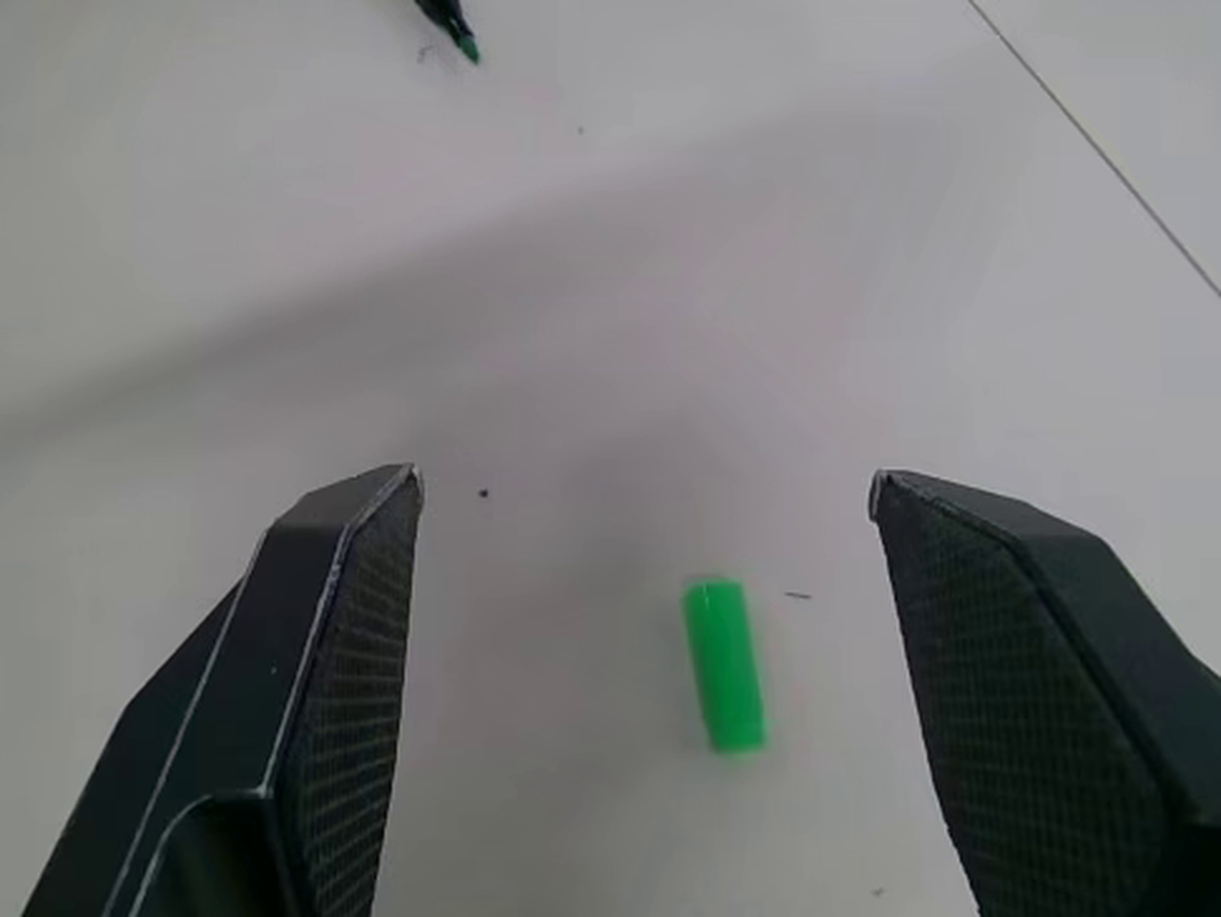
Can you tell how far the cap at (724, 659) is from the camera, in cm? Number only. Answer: 17.4
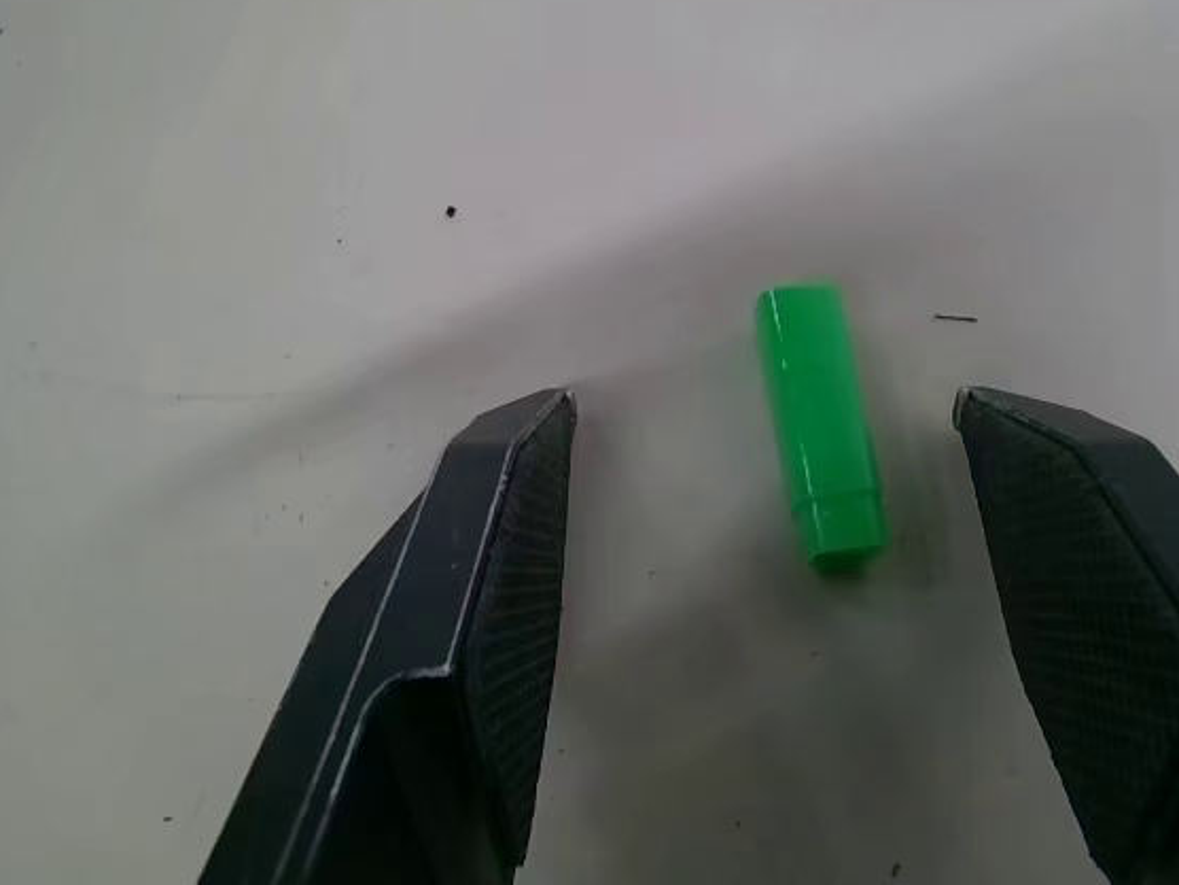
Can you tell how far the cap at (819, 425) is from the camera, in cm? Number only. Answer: 9.9
